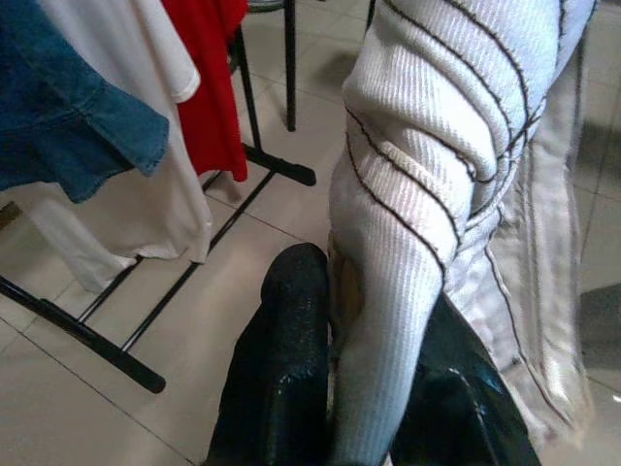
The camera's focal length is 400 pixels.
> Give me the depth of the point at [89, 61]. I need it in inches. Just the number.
20.3
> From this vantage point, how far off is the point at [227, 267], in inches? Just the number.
37.9
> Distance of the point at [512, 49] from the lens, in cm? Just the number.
6.4
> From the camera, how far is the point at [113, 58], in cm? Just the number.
52.3
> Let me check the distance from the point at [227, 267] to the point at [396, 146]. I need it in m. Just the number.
0.932
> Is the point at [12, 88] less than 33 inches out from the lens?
yes
